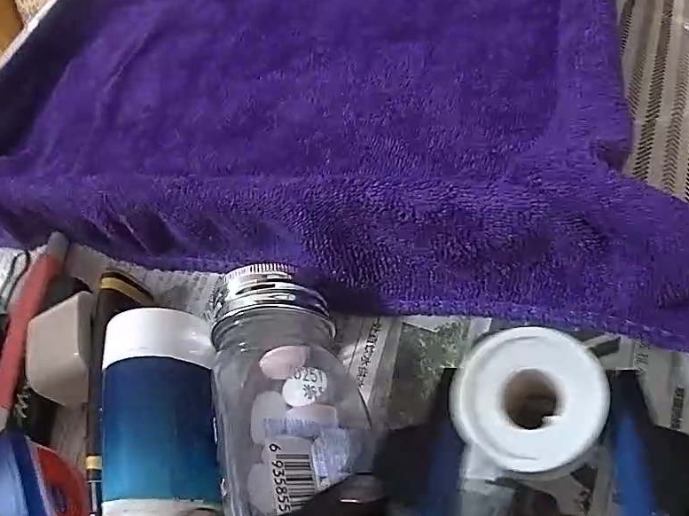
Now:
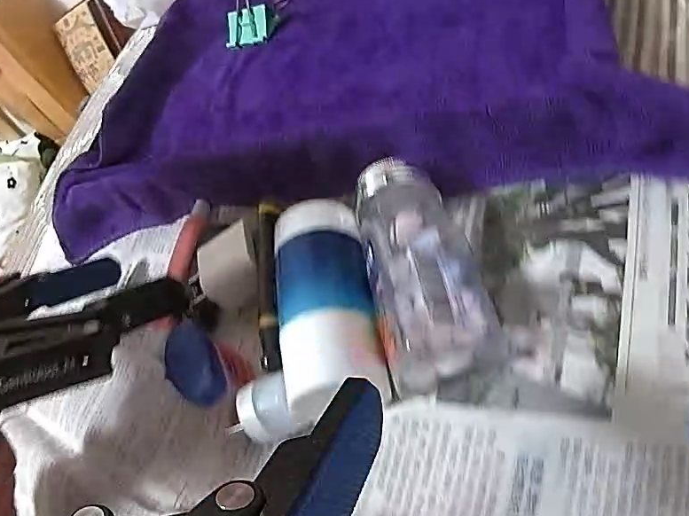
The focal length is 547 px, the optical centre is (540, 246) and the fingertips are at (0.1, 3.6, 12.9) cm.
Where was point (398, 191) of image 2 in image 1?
[268, 320]
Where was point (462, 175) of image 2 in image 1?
[369, 292]
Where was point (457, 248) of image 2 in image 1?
[347, 413]
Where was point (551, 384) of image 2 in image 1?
out of view
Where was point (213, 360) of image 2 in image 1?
[35, 488]
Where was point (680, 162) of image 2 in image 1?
out of view
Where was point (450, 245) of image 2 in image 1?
[339, 404]
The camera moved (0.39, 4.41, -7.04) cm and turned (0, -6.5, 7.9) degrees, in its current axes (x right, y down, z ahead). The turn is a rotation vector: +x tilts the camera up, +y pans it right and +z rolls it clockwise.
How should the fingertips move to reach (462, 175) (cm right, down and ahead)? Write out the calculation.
Match in image 1: (369, 292)
Lens distortion: small
Without the rotation = (369, 292) rotated by (0, 6.5, -7.9) degrees = (443, 309)
Disparity in y = 309 - 175 = 134 px
Pixels from centre = 309 - 246 = 63 px
Depth = (focal length · move down - pixels from centre · move ahead) / disparity = (547 · 4.41 - 63 · (-7.04)) / 134 = (2412.27 - (-443.52)) / 134 = 2855.79 / 134 = 21.3 cm
Right of the camera = (x - centre x) · depth / focal length = (462 - 540) · 21.3 / 547 = -3.0 cm
Down from the camera = (y - centre y) · depth / focal length = (175 - 246) · 21.3 / 547 = -2.8 cm
From the fingertips = (right, down, depth) - fingertips = (-3.0, -2.8, 21.3) - (0.1, 3.6, 12.9) = (-3.1, -6.4, 8.4) cm
Between the fingers? no
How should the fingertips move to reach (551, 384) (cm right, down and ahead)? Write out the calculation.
Match in image 1: out of view, so can't triangulate
Depth ≈ 17.1 cm
Right of the camera = (x - centre x) · depth / focal length = (551 - 540) · 17.1 / 547 = 0.3 cm
Down from the camera = (y - centre y) · depth / focal length = (384 - 246) · 17.1 / 547 = 4.3 cm
From the fingertips = (right, down, depth) - fingertips = (0.3, 4.3, 17.1) - (0.1, 3.6, 12.9) = (0.2, 0.7, 4.2) cm
Between the fingers? no
